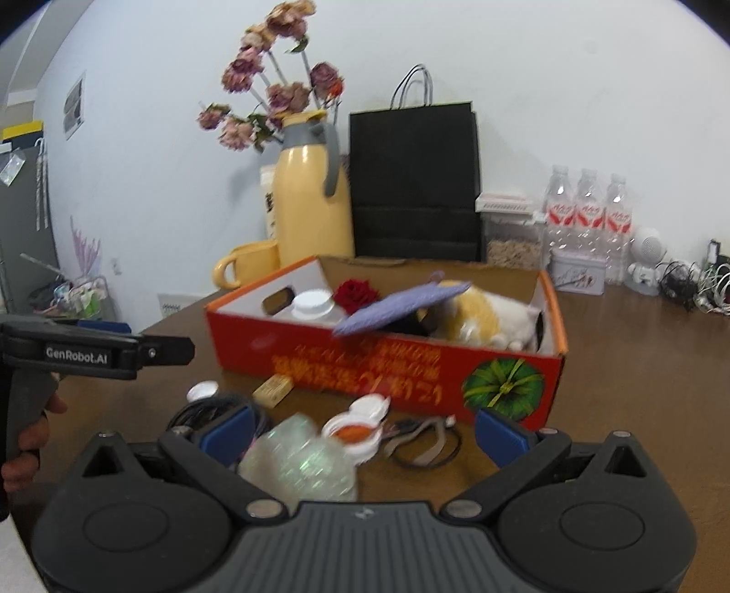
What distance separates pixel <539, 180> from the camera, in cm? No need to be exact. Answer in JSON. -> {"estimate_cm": 58}
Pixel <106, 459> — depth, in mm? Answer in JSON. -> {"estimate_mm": 66}
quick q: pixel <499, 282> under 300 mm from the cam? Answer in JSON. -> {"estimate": false}
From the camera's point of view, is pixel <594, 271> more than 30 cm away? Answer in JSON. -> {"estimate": true}
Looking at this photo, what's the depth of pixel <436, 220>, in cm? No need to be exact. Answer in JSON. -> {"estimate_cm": 60}
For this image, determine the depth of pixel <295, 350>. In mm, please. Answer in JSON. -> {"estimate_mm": 287}
